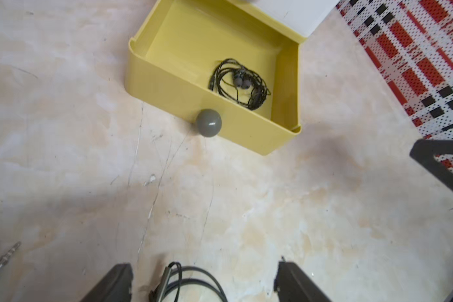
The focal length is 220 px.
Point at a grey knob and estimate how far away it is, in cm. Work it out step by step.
Location: (208, 119)
Endpoints: (195, 123), (221, 123)
Apparent size = 221 − 195 = 26 px
Real size ≈ 2.7 cm
Depth = focal length × real size ÷ apparent size = 220 × 2.7 ÷ 26 = 22.8 cm
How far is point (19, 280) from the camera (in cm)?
15.3
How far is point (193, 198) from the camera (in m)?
0.228
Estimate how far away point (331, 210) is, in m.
0.295
